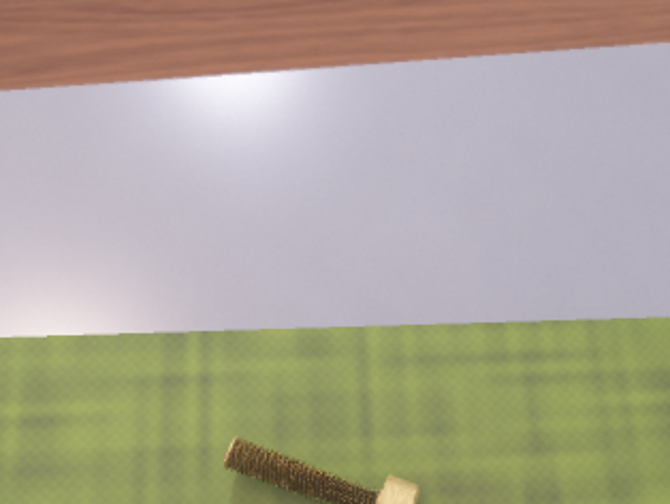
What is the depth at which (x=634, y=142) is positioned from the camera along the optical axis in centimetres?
23.6

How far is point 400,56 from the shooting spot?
3.957 feet

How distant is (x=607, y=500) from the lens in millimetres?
191

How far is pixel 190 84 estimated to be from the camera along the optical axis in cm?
24.1

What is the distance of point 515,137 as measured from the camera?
0.775 ft

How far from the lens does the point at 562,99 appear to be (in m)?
0.242

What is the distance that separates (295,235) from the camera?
0.728ft

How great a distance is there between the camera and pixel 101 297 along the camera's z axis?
214 millimetres

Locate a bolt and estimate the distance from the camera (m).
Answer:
[314,483], 0.181 m
